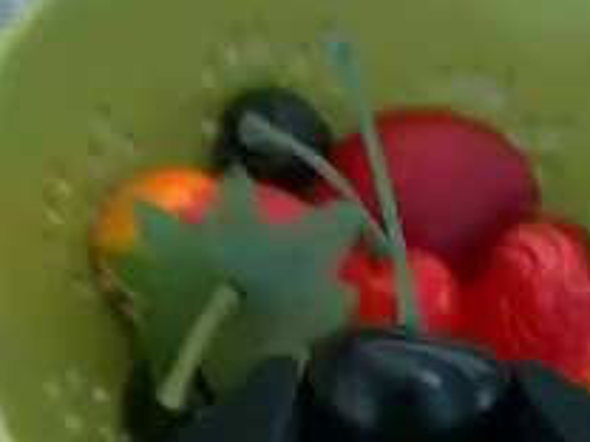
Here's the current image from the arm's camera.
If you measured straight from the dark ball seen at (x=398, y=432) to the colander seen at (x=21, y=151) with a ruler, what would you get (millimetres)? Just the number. 90
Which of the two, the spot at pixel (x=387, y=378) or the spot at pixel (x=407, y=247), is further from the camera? spot at pixel (x=407, y=247)
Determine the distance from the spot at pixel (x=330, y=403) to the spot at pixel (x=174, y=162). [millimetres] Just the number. 112
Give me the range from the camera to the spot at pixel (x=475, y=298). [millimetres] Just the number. 168
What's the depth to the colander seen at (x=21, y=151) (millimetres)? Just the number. 154
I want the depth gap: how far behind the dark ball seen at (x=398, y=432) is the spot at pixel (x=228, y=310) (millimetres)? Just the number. 61
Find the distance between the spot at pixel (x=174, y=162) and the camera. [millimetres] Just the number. 197
